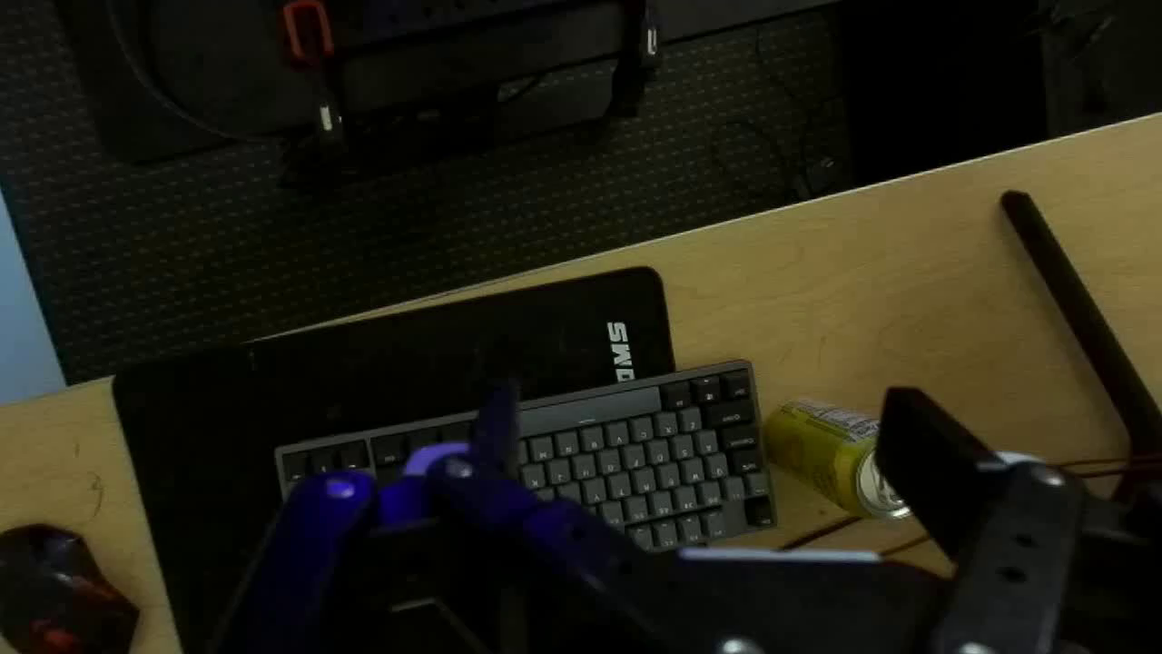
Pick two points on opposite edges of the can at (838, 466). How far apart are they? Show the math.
True size ≈ 6.4 cm
Edge pixels: (821, 493), (871, 418)
Apparent size = √((871 − 821)² + (493 − 418)²) = 90 px
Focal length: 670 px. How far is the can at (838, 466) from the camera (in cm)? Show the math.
Distance from the camera = focal length × true size ÷ apparent size = 670 × 6.4 ÷ 90 = 47.6 cm
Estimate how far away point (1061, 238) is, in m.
0.574
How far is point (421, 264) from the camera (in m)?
1.299
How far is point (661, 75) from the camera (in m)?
1.333
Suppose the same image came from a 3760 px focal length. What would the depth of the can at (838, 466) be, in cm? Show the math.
Distance from the camera = focal length × true size ÷ apparent size = 3760 × 6.4 ÷ 90 = 267.4 cm
